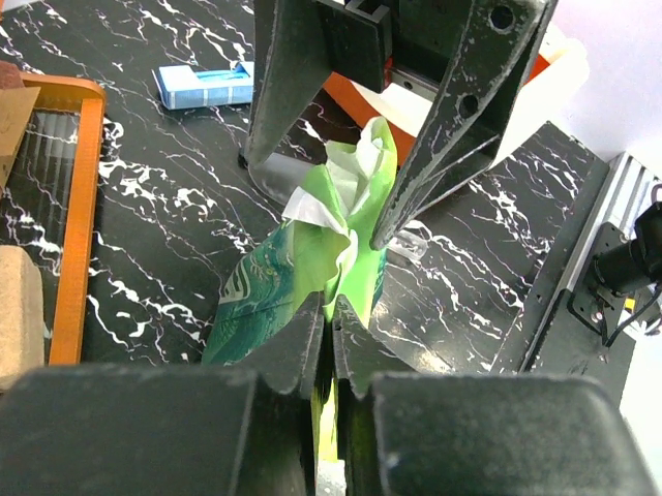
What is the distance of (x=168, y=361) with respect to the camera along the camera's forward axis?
0.364m

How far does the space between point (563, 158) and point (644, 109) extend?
0.565 feet

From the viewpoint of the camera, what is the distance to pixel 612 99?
0.707m

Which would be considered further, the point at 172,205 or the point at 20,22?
the point at 20,22

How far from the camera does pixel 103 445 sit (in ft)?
0.098

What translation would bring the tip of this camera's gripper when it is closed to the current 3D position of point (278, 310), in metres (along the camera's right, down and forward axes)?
(-0.034, 0.020, 0.121)

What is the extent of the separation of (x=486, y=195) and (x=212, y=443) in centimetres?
60.4

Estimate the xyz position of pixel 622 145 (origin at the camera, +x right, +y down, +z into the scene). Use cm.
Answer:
(54.1, -19.9, 74.5)

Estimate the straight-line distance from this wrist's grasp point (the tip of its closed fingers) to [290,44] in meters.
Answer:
0.136

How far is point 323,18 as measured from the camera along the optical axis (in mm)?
207

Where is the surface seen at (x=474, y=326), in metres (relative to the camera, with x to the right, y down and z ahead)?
(0.169, 0.089, 0.481)

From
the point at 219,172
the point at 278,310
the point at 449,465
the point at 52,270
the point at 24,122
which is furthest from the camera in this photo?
the point at 219,172

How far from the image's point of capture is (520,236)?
57.0cm

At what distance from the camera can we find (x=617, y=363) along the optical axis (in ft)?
1.695

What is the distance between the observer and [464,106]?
159 mm

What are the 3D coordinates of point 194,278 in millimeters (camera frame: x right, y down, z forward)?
(-138, 27, 404)

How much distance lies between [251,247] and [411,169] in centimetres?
28.9

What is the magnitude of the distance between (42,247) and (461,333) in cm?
44.4

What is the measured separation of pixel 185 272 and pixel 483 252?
373mm

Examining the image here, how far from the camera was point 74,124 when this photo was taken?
1.425 feet

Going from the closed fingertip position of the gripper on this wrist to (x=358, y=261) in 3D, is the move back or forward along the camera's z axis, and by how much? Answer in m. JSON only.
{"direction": "forward", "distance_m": 0.047}

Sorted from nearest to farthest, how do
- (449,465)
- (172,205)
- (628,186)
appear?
(449,465) → (172,205) → (628,186)

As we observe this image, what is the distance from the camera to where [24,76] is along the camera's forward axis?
396mm

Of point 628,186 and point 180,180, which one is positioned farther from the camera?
point 628,186

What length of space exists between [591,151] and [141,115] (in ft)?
2.404

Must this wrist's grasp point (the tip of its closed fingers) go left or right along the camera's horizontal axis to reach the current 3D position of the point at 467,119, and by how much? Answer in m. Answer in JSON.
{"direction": "right", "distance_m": 0.055}

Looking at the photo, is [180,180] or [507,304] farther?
[507,304]
